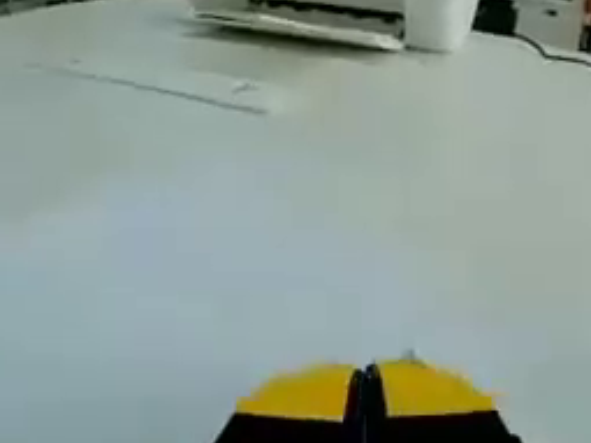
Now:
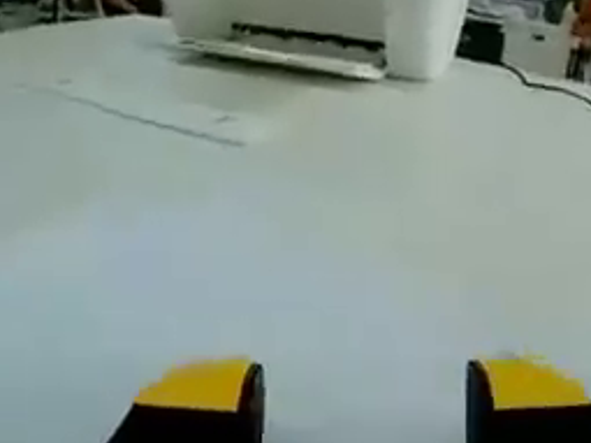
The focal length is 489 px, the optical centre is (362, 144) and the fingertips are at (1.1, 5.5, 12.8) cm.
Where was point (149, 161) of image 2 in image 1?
[164, 131]
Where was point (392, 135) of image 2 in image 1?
[411, 108]
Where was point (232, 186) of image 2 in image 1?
[251, 154]
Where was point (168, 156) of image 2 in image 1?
[184, 126]
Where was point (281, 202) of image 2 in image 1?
[301, 170]
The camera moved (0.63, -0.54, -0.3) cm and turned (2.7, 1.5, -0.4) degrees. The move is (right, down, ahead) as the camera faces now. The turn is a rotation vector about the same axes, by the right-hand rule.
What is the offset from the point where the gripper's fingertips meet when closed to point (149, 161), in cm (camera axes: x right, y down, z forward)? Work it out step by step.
In image 1: (164, 131)
Lens distortion: too large to triangulate
Estimated depth ≈ 27.8 cm
Right of the camera ≈ -13.0 cm
Down from the camera ≈ 1.0 cm
From the fingertips = (right, down, depth) − fingertips = (-13.0, 1.0, 27.8) − (1.1, 5.5, 12.8) = (-14.1, -4.5, 15.0) cm
Would the fingertips close on that exact spot? no
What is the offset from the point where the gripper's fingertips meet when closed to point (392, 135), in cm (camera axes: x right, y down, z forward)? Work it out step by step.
In image 1: (411, 108)
Lens distortion: small
Without the rotation = (411, 108) rotated by (-2.7, -1.5, 0.4) degrees = (398, 131)
Shift in x = 398 − 392 = 6 px, too small to triangulate
Estimated depth ≈ 38.2 cm
Right of the camera = (x − centre x) × depth ÷ focal length = (392 − 362) × 38.2 ÷ 489 = 2.3 cm
Down from the camera = (y − centre y) × depth ÷ focal length = (135 − 144) × 38.2 ÷ 489 = -0.7 cm
From the fingertips = (right, down, depth) − fingertips = (2.3, -0.7, 38.2) − (1.1, 5.5, 12.8) = (1.2, -6.2, 25.4) cm
Would the fingertips close on that exact spot? no
